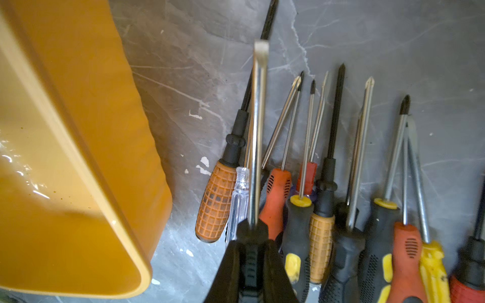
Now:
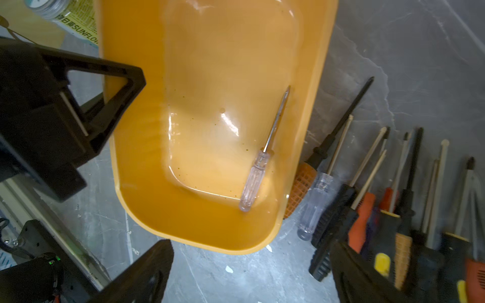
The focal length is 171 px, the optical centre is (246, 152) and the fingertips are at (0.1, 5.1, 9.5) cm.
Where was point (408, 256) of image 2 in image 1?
[329, 241]
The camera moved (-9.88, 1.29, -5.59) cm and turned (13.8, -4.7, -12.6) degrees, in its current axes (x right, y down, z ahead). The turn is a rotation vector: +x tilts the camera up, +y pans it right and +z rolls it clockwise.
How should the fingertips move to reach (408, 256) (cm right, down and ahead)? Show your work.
In image 1: (329, 241)
Lens distortion: small
With the camera's turn undone = (329, 241) rotated by (-13.8, 4.7, 12.6) degrees = (334, 332)
Parallax in y = 332 - 256 = 76 px
Pixels from centre = 332 - 152 = 180 px
Depth = (focal length * move down - pixels from centre * move ahead) / parallax = (171 * 1.29 - 180 * (-5.59)) / 76 = (220.59 - (-1006.2)) / 76 = 1226.79 / 76 = 16.1 cm
Right of the camera ~ 15.3 cm
Down from the camera ~ 9.2 cm
Offset = (right, down, depth) - fingertips = (15.3, 9.2, 16.1) - (0.1, 5.1, 9.5) = (15.2, 4.1, 6.6) cm
Between the fingers? no
